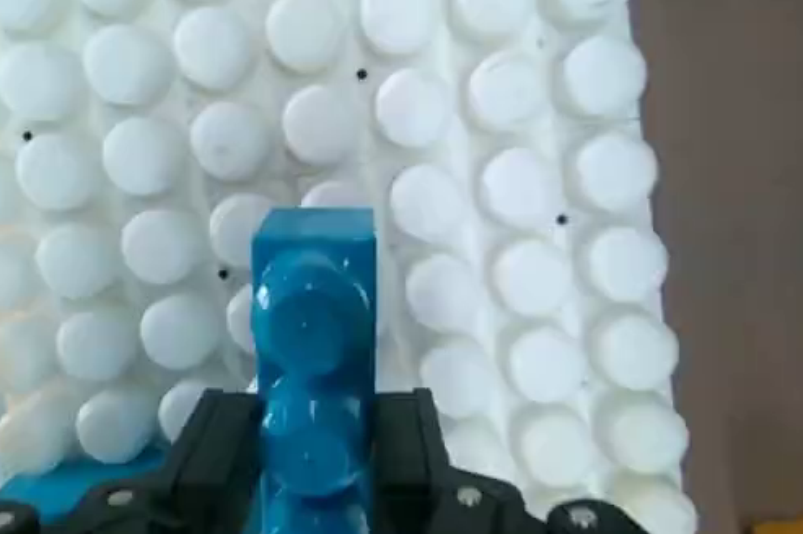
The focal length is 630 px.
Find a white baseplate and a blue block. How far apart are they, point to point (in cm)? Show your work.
White baseplate: at (175, 31), depth ≈ 21.5 cm
Blue block: at (305, 487), depth ≈ 12.8 cm
Offset in the image plane ≈ 13.1 cm
Depth offset = 21.5 − 12.8 = 8.7 cm
Distance = √(offset in the image plane² + depth offset²) = √(13.1² + 8.7²) = 15.7 cm
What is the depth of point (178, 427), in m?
0.225
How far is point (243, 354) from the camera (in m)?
0.229
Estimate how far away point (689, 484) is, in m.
0.259
